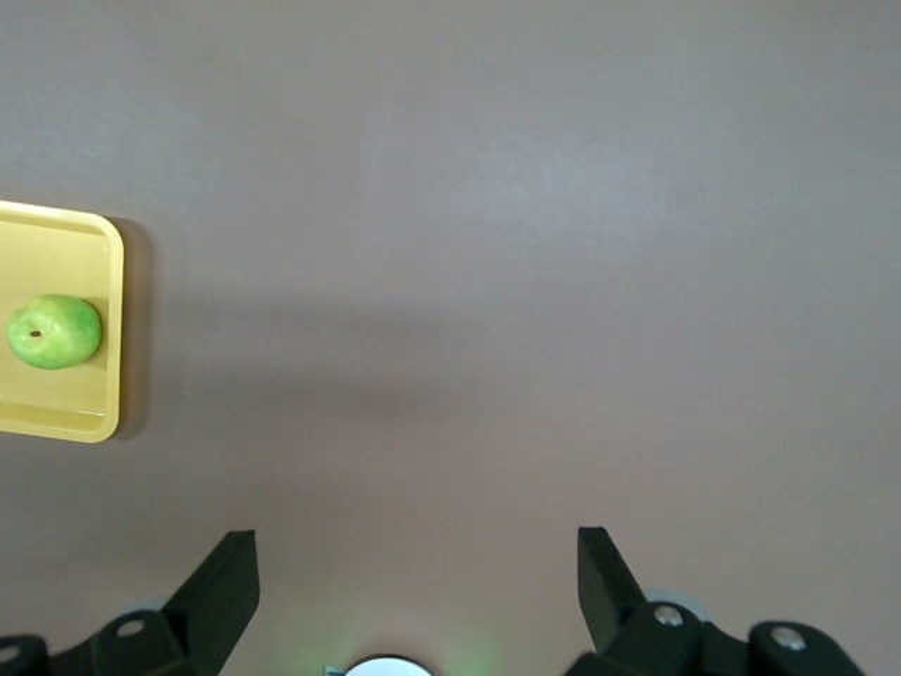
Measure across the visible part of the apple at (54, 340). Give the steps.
Real size ~ 8.0 cm
Opposite edges: (54, 295), (54, 369)
Size in the image = 369 - 295 = 74 px
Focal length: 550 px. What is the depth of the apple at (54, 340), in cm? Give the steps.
Distance from the camera = focal length * real size / size in the image = 550 * 8.0 / 74 = 59.5 cm
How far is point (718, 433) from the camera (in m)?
0.64
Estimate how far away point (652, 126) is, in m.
0.58
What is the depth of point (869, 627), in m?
0.68
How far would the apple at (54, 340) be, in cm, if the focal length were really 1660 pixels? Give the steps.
Distance from the camera = focal length * real size / size in the image = 1660 * 8.0 / 74 = 179.5 cm
